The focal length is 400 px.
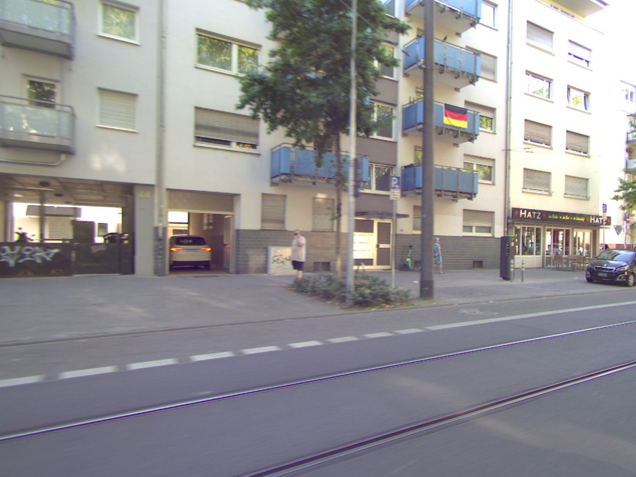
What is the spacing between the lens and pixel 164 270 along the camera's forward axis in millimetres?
14544

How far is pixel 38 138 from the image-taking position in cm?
1130

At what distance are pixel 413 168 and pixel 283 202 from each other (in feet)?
19.9

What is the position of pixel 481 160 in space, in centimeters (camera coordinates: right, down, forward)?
(893, -412, 2149)

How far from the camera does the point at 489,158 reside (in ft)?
71.4

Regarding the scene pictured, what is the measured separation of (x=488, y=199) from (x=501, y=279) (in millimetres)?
7444

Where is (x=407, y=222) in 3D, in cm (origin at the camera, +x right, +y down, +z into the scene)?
(430, -73, 1902)

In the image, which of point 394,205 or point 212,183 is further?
point 394,205

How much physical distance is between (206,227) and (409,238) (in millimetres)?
9957

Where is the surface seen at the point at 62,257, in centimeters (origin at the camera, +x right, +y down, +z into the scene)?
(-802, 59, 1295)

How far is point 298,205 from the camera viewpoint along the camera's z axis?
16.4 meters

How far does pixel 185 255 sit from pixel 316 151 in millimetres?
7211

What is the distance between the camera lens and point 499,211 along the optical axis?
2203 centimetres

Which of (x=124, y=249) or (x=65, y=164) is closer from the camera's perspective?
(x=65, y=164)

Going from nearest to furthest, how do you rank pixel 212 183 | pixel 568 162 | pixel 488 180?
pixel 212 183 < pixel 488 180 < pixel 568 162

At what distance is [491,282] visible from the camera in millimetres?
14318

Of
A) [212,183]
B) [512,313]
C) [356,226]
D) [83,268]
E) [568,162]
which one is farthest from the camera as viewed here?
[568,162]

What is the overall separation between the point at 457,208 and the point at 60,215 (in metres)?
17.2

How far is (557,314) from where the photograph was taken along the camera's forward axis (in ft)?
27.4

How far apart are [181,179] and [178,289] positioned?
4935mm

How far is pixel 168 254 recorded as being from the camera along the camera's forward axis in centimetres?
1612

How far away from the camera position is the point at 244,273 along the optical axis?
14702 mm
